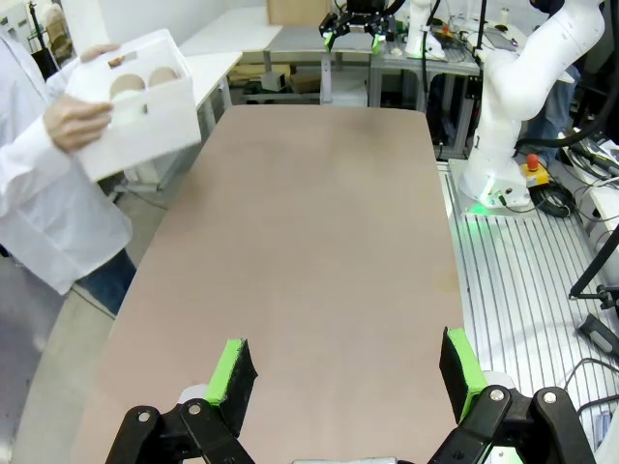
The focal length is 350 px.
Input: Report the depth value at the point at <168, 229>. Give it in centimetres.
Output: It's about 70.0cm away.
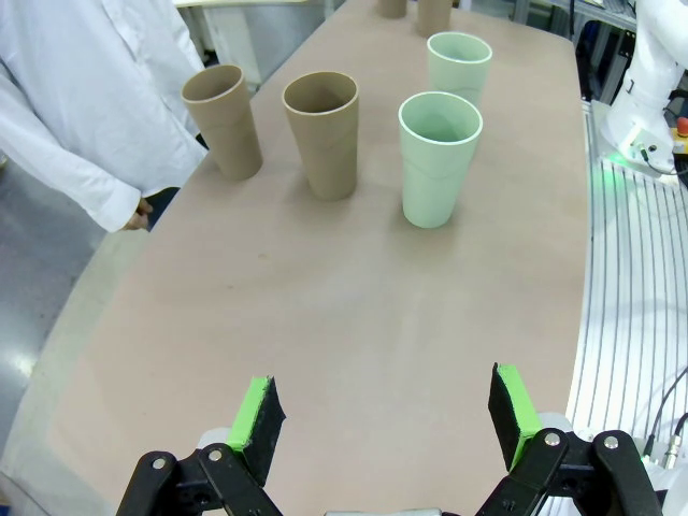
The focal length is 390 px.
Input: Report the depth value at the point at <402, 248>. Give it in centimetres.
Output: It's about 48.9cm away.
